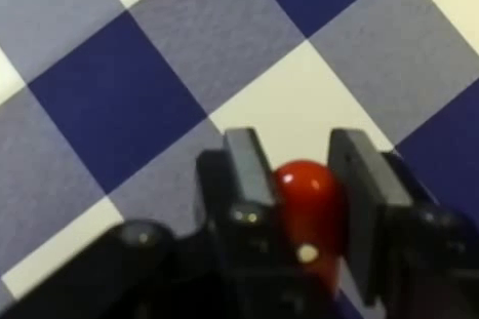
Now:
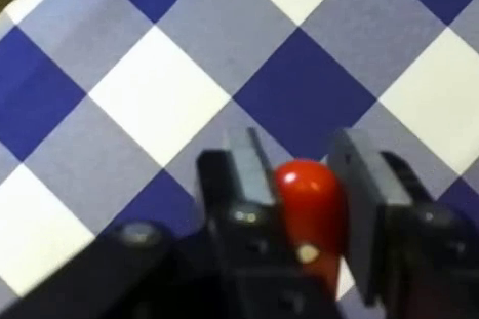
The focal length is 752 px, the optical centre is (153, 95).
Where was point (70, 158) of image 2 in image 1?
out of view
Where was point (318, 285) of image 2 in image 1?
on the gripper
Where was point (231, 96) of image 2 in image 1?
out of view
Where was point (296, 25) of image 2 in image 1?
out of view
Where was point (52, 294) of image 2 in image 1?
on the gripper
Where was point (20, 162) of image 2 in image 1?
out of view
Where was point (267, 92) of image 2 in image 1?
out of view
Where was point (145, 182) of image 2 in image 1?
out of view
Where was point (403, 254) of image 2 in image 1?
on the gripper
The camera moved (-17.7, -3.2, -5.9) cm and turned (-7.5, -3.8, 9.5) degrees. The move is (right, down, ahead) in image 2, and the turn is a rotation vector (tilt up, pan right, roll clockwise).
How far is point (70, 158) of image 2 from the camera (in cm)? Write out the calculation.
Same point in image 1: out of view, so can't triangulate
Estimated depth ≈ 31.7 cm
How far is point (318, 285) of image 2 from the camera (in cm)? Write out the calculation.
Same point in image 1: it moves with the camera, so can't triangulate
Estimated depth ≈ 10.2 cm
